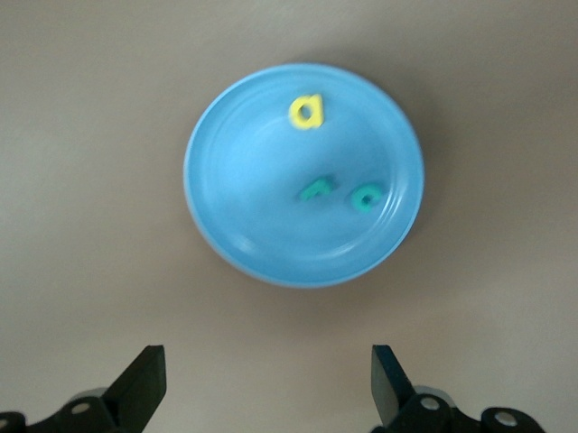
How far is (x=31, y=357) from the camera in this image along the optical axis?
0.45 meters

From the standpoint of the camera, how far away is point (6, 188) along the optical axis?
1.110ft

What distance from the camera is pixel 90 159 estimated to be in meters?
0.32

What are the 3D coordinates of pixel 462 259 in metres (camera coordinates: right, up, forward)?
(0.164, -0.037, 0.334)

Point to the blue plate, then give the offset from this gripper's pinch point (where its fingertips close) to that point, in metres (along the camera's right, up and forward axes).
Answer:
(212, 212), offset (-0.061, 0.069, 0.153)

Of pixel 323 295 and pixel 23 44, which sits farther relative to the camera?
pixel 323 295

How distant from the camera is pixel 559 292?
0.34 metres

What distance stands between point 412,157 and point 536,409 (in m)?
0.38

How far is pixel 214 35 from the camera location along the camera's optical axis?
26.2cm

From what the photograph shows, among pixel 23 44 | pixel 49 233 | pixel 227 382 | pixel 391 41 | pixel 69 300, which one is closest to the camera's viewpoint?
pixel 391 41

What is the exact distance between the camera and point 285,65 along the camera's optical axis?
24.3cm

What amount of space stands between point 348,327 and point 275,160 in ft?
0.67

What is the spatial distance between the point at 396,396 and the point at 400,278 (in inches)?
9.72

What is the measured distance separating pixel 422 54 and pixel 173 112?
20.1 centimetres

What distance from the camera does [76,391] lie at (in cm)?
48.0

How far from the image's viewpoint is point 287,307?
379 mm

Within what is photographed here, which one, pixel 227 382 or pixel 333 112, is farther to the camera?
pixel 227 382

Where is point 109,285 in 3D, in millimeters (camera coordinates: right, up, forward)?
(-202, -72, 386)
